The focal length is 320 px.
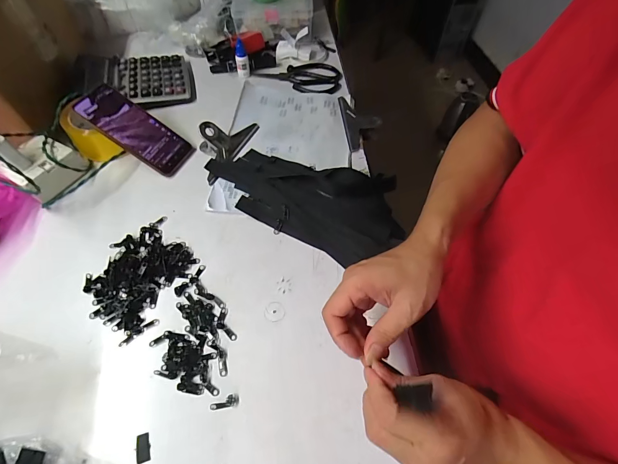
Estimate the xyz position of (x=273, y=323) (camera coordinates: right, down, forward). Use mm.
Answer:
(-43, 111, 391)

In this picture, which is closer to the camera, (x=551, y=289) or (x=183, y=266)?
(x=551, y=289)

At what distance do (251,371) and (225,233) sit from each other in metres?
0.194

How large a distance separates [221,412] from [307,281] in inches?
6.86

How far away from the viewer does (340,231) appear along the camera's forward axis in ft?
1.488

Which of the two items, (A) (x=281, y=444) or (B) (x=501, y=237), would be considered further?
(B) (x=501, y=237)

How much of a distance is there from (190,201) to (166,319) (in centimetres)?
18.3

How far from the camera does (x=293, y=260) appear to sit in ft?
1.436

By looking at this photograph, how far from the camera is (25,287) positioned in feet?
1.326

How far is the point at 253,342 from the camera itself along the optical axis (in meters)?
0.380

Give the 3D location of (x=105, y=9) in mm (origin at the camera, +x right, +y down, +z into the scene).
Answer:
(-440, -482, 696)

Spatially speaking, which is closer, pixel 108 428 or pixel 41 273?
pixel 108 428

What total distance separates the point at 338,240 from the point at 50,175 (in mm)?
436

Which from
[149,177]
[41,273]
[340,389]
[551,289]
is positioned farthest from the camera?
[149,177]

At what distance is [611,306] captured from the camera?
0.254m

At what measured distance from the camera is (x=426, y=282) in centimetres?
28.2

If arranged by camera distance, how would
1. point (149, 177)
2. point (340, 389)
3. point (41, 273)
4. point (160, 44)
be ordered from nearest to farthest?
point (340, 389) → point (41, 273) → point (149, 177) → point (160, 44)

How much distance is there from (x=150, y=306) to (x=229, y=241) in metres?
0.130

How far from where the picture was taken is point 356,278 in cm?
28.8

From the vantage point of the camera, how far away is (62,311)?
39.2 centimetres

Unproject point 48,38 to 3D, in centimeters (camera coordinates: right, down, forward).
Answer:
(-46.9, -34.8, 58.1)

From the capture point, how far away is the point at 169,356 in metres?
0.368

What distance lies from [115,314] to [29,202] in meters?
0.249
